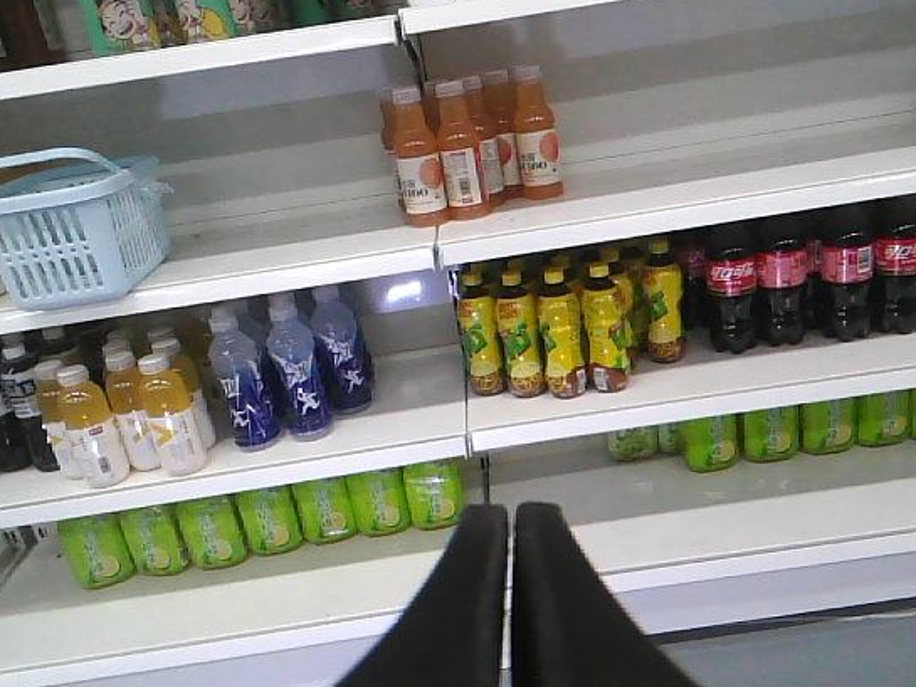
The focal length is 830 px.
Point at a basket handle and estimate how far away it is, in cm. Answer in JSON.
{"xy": [51, 155], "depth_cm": 102.6}
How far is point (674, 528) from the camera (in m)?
1.378
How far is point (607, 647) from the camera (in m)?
0.080
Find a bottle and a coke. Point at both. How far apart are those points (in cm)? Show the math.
Bottle: at (731, 257), depth ≈ 131.0 cm
Coke: at (903, 244), depth ≈ 127.6 cm
Gap across the image ≈ 25.2 cm
Depth gap = 131.0 - 127.6 = 3.4 cm
Total distance = sqrt(gap across the image^2 + depth gap^2) = sqrt(25.2^2 + 3.4^2) = 25.4 cm
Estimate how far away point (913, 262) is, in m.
1.289
